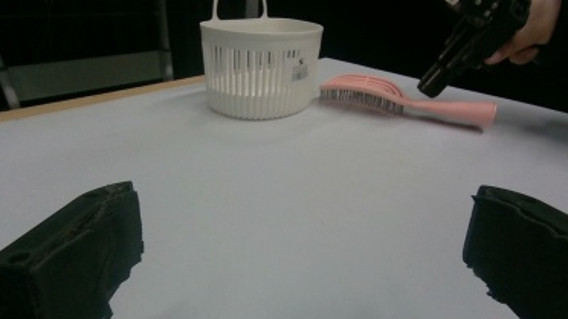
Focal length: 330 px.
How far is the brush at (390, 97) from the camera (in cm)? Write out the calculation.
Real size ≈ 21.7 cm
Edge pixels: (326, 83), (493, 120)
Apparent size = sqrt((493 - 326)^2 + (120 - 83)^2) = 171 px
Depth = focal length * real size / apparent size = 330 * 21.7 / 171 = 41.9 cm
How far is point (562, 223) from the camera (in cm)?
6.9
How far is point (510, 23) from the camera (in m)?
0.360
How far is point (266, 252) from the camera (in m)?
0.220
